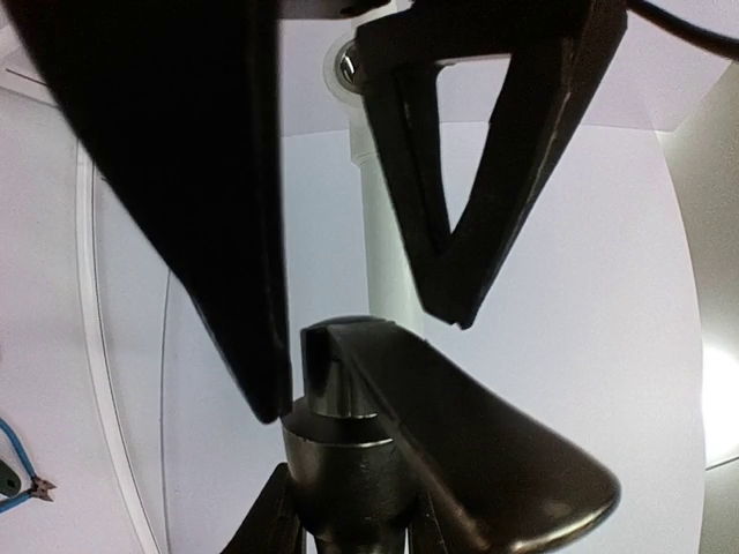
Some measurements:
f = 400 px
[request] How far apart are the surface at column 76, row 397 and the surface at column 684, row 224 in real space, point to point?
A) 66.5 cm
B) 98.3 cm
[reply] B
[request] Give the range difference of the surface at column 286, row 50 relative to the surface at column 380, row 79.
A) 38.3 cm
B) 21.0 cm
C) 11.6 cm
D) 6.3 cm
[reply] A
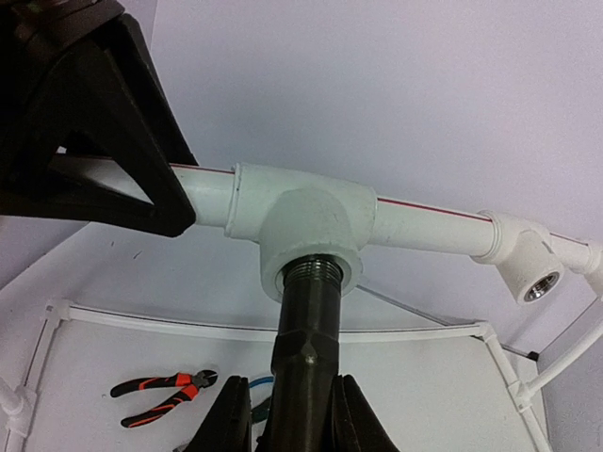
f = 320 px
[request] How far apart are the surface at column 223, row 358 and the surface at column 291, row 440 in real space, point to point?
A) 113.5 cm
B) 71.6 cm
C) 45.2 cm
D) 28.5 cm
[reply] C
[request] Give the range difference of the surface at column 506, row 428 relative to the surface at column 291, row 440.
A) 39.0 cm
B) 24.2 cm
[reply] A
